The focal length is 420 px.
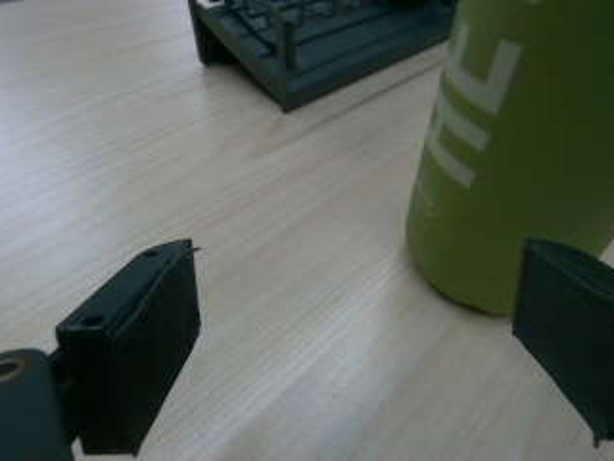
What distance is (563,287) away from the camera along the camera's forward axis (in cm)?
7.6

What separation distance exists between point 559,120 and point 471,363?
87 millimetres

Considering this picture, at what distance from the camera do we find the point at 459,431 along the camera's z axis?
12.8 centimetres

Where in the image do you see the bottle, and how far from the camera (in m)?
(568, 123), 0.096 m

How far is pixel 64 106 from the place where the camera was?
0.266m

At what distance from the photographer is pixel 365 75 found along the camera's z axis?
29.8 cm

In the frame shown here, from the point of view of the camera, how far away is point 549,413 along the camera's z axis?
131mm

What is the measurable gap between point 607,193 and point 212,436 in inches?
5.22

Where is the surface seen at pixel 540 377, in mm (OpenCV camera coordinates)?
(80, 51, 139)

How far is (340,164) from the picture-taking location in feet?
0.739

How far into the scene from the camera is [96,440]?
6.8 cm

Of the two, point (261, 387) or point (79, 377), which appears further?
point (261, 387)

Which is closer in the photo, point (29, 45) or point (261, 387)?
point (261, 387)

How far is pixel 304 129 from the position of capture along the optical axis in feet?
0.820

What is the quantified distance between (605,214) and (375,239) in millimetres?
91

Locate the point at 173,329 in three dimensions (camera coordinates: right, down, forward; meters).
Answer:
(-0.027, 0.020, 0.086)

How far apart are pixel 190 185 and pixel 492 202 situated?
147 millimetres

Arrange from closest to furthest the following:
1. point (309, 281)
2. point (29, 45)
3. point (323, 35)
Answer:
1. point (309, 281)
2. point (323, 35)
3. point (29, 45)
